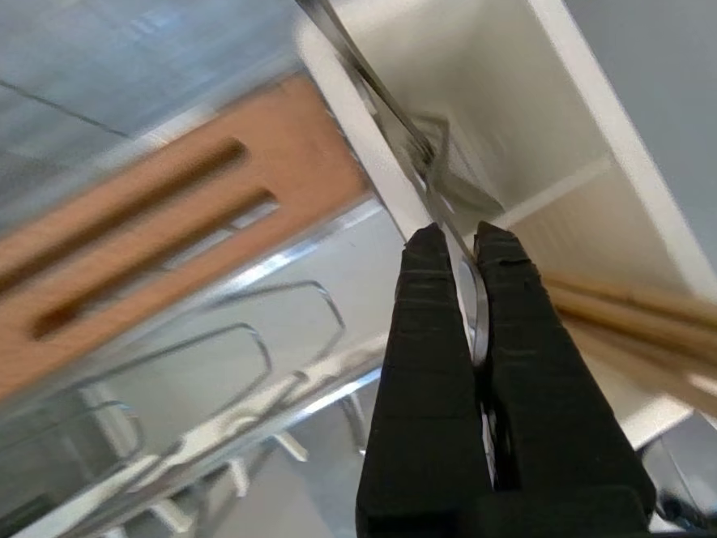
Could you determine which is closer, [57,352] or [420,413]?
[420,413]

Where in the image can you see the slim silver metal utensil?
[378,84]

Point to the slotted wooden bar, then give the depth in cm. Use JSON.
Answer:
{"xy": [104, 219], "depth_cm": 18.1}

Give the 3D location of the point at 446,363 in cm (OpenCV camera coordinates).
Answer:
(1.4, 1.5, 8.5)

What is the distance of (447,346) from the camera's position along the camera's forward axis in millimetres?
89

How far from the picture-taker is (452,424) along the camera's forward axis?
73 mm

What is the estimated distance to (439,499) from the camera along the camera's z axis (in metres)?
0.063

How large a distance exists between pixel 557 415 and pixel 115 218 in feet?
0.518

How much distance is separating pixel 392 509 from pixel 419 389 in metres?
0.021

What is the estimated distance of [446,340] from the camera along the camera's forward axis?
90 mm

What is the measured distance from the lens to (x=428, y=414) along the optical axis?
7.5cm

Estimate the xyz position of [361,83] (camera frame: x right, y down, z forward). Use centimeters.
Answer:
(0.1, -6.4, 18.1)

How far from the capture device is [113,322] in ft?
0.609

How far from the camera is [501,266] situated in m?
0.113

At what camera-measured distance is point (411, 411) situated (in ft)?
0.250

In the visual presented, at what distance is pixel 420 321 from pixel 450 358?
0.012 meters

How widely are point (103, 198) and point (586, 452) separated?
163 mm
